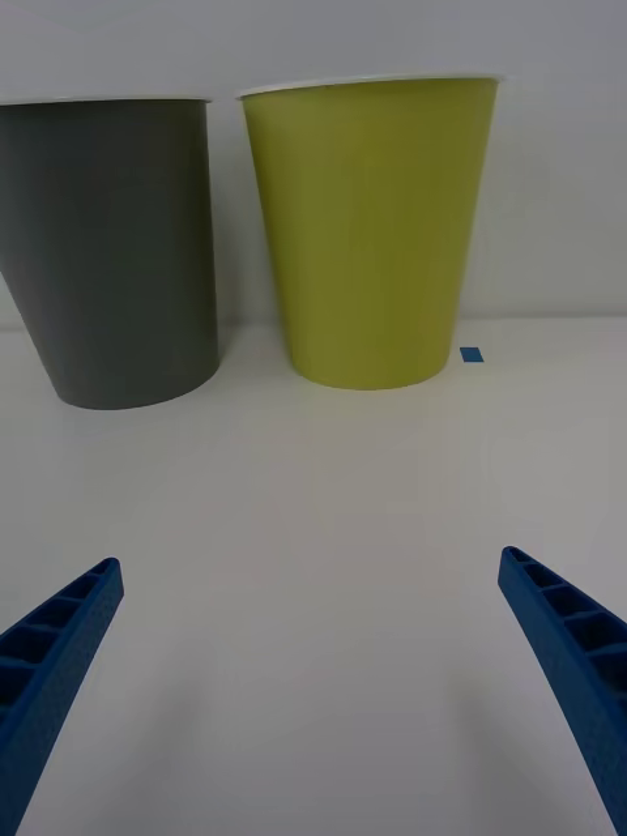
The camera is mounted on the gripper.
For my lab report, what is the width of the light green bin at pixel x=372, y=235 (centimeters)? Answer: Around 17.0 cm
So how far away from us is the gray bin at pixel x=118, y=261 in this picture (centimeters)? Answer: Around 37.9 cm
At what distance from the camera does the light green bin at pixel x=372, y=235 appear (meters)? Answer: Around 0.379 m
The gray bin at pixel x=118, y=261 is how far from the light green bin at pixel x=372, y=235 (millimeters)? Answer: Around 190 mm
